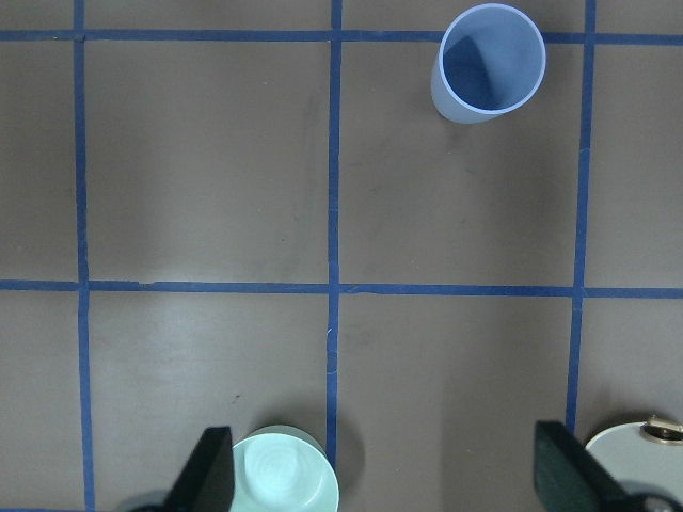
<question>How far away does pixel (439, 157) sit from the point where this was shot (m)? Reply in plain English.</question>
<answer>About 0.470 metres from the camera.</answer>
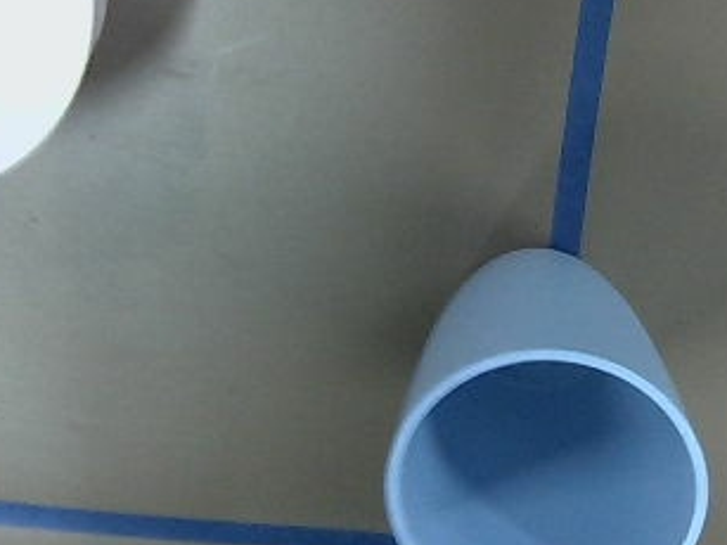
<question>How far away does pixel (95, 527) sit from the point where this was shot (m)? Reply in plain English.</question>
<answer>About 0.444 metres from the camera.</answer>
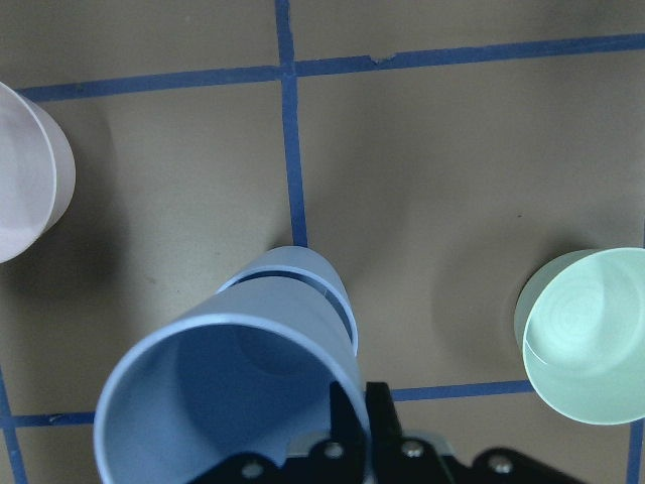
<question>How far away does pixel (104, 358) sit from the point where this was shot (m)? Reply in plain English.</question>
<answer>About 0.345 metres from the camera.</answer>
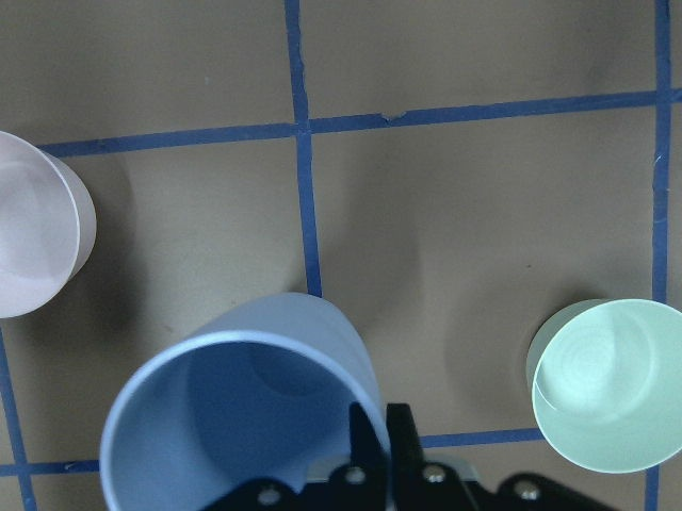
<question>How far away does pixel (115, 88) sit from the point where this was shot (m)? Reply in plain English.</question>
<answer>About 0.334 metres from the camera.</answer>
